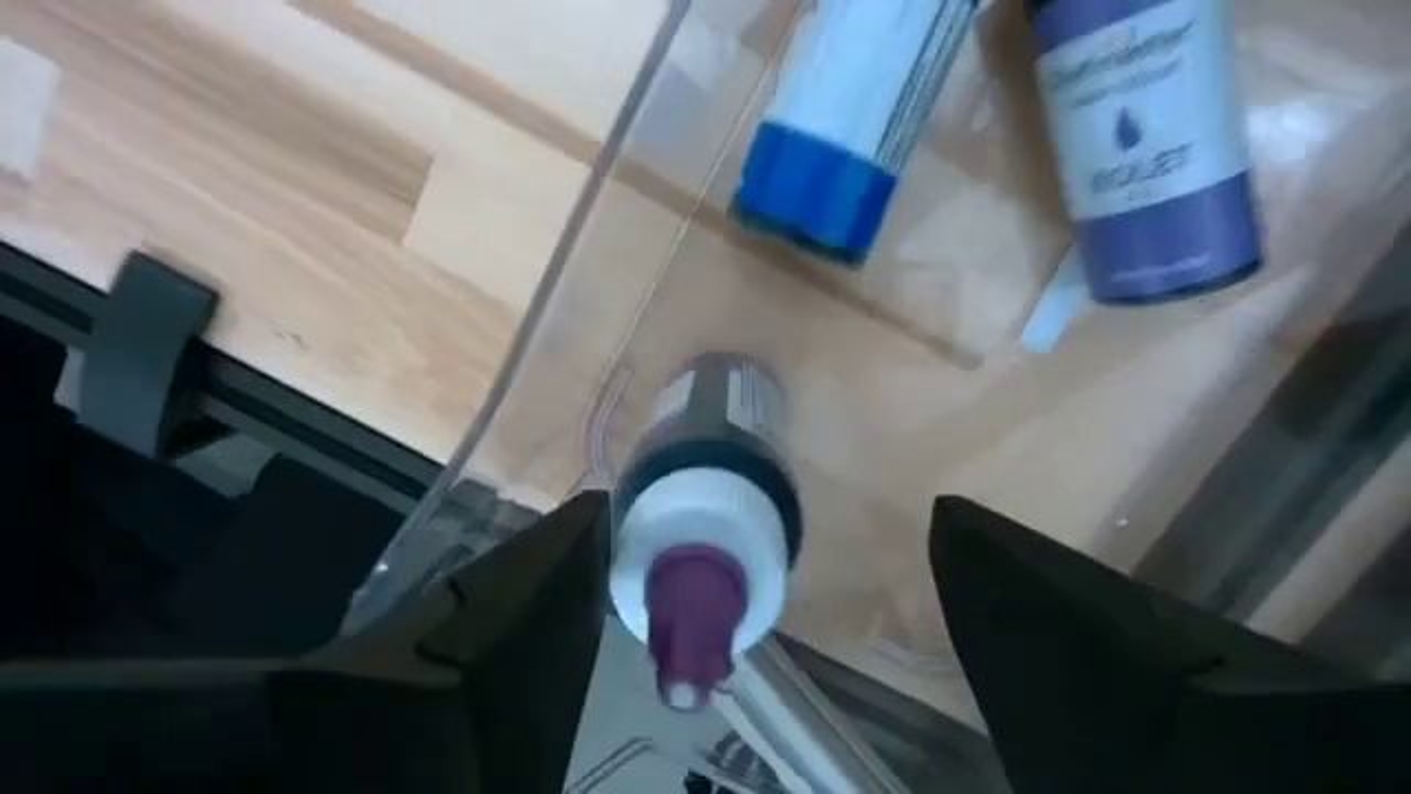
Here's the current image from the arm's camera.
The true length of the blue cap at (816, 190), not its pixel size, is 3.3 cm.
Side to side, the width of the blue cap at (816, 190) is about 2.2 cm.
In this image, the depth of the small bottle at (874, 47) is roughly 14.3 cm.
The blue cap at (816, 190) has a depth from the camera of 15.1 cm.
